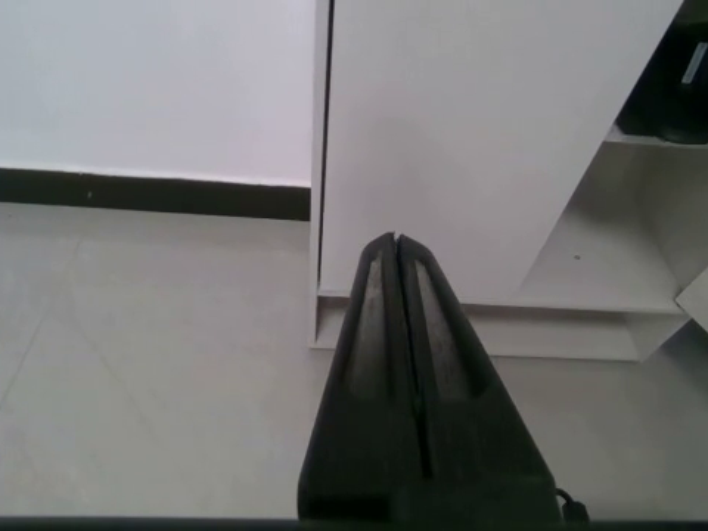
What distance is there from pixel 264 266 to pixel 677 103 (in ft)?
2.016

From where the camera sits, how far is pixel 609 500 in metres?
0.641

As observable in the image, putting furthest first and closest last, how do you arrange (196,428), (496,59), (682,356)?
(682,356), (196,428), (496,59)

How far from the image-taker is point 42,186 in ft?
2.718

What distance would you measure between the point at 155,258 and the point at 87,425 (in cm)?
28.8

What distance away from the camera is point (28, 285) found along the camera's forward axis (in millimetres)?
762

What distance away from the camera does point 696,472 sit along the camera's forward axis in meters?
0.677

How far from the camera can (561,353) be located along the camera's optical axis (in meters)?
0.764

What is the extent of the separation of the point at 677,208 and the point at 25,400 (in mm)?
960

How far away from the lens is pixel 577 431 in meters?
0.702

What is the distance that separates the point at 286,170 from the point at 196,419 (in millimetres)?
423

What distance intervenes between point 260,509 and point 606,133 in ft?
1.885

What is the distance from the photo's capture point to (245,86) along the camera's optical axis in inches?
28.26

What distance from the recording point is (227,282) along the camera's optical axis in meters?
0.801

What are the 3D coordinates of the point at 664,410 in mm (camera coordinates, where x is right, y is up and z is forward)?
(483, -226, 735)

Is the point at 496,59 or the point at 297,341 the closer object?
the point at 496,59

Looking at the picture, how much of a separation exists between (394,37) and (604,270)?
1.606 ft

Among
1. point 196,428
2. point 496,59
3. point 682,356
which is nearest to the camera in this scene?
point 496,59

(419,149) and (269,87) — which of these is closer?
(419,149)

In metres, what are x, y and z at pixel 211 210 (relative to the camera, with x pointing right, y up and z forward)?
(-0.257, 0.099, 0.870)

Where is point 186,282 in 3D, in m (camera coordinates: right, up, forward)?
(-0.276, -0.028, 0.793)

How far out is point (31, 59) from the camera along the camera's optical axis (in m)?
0.687

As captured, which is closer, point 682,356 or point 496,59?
point 496,59
